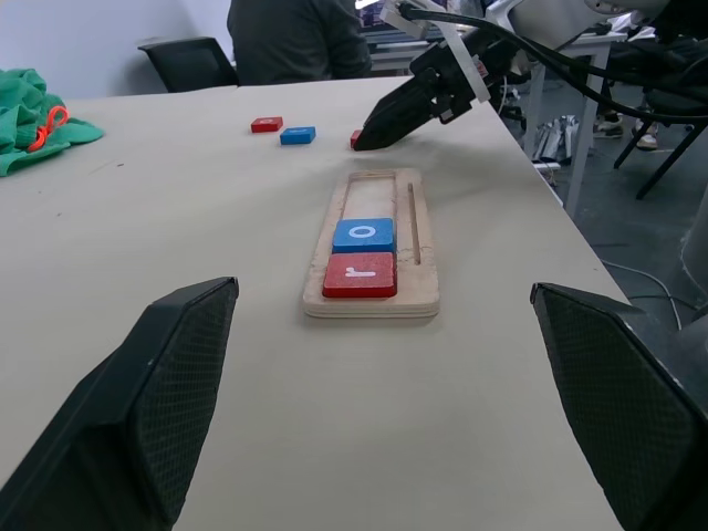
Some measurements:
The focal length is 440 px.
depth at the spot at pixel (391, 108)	0.352m
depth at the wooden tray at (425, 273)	0.200m
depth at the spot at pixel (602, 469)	0.073m
